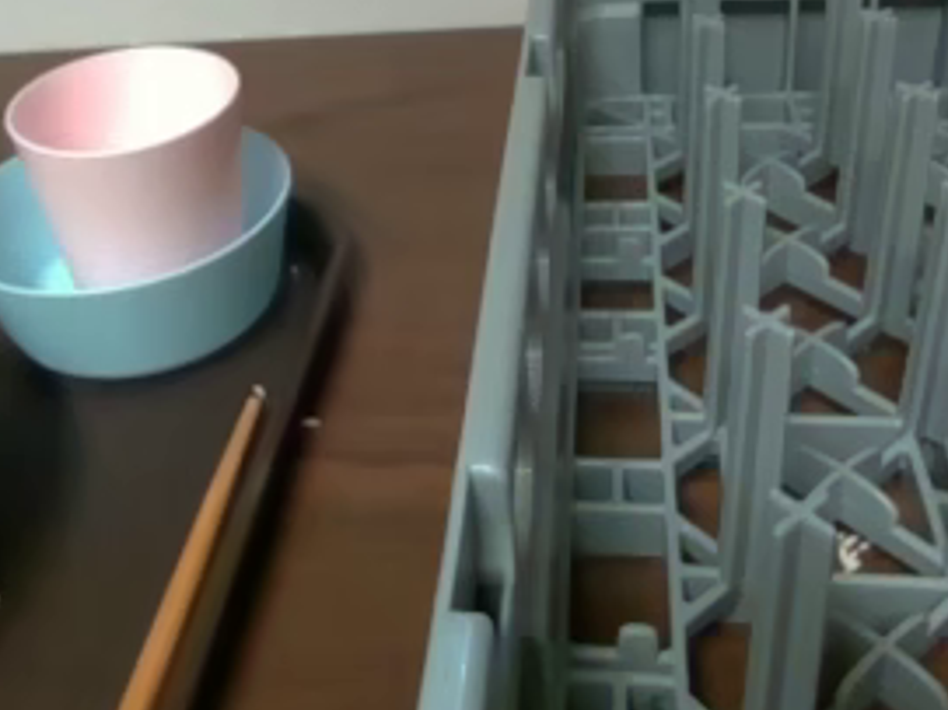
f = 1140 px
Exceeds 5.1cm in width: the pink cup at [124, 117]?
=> yes
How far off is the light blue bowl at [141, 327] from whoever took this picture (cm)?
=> 36.3cm
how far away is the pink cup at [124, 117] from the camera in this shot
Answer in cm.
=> 39.1cm
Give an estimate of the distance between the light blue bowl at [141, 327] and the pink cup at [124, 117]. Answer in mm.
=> 76mm
